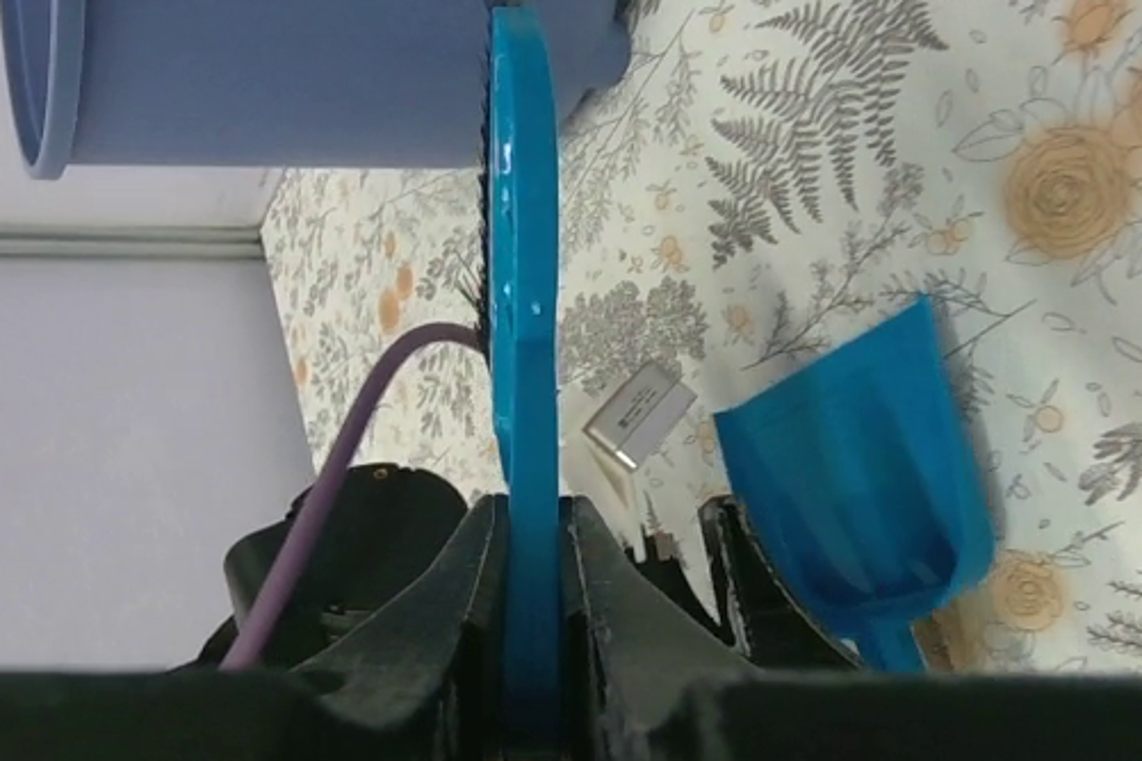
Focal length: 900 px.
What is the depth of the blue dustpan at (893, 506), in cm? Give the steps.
Physical size ≈ 11.1 cm
Endpoints: (812, 365), (947, 598)
Apparent size = √((947 - 812)² + (598 - 365)²) = 269 px
Distance from the camera = focal length × physical size / apparent size = 900 × 11.1 / 269 = 37.1 cm
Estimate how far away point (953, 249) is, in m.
0.333
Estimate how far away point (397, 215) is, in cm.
71.4
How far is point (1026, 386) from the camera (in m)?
0.315
